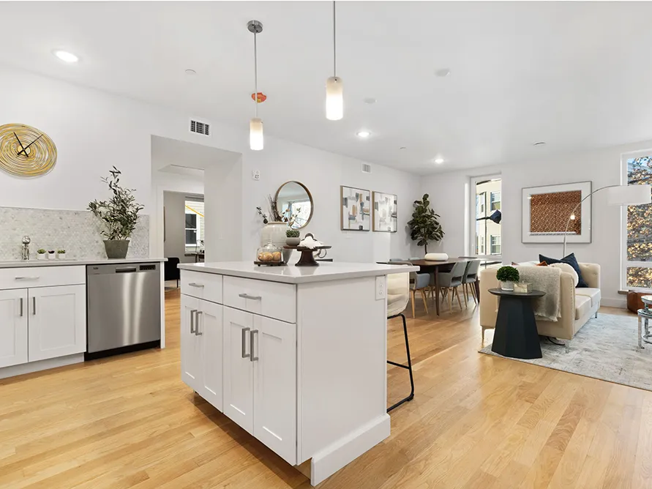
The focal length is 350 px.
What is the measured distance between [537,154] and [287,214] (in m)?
4.51

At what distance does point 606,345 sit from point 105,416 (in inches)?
171

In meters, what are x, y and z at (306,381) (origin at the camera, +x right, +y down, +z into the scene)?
(-0.08, 0.57, 1.46)

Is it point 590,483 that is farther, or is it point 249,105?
point 249,105

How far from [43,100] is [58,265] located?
159 cm

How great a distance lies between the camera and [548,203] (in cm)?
633

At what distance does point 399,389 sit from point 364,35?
2.60m

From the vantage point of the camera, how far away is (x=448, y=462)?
5.46 feet

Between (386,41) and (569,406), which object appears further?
(386,41)

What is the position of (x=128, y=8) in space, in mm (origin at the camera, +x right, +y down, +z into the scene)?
(-1310, -1563, 2294)

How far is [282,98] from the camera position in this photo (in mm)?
3763

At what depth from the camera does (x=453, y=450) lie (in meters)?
1.76

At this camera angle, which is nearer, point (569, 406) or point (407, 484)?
point (407, 484)

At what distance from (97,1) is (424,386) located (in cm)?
339

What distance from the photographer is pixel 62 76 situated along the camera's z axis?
126 inches

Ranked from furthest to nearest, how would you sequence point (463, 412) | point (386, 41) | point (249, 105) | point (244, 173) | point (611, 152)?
point (611, 152) → point (244, 173) → point (249, 105) → point (386, 41) → point (463, 412)

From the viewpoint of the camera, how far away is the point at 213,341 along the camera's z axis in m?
1.97

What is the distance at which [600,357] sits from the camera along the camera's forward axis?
3145mm

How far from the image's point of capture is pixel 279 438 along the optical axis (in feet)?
4.94

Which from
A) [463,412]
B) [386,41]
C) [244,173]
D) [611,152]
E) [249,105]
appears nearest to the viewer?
[463,412]

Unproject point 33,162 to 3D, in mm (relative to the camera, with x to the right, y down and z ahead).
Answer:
(-2662, -748, 3129)

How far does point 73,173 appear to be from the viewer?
335 centimetres

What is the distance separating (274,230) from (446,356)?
209cm
